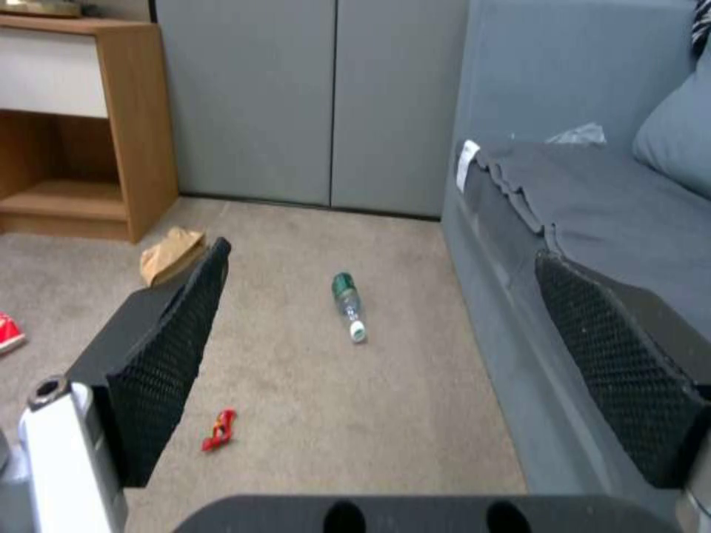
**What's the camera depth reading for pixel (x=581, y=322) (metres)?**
0.099 metres.

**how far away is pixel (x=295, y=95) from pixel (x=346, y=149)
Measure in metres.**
0.215 metres.

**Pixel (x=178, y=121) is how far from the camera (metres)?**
1.240 metres.

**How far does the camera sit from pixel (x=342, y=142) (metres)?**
1.241 metres.

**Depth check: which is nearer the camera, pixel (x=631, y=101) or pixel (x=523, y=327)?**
Pixel (x=523, y=327).

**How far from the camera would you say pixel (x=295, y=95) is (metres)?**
1.196 metres.

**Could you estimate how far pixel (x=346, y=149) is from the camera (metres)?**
1.251 metres.

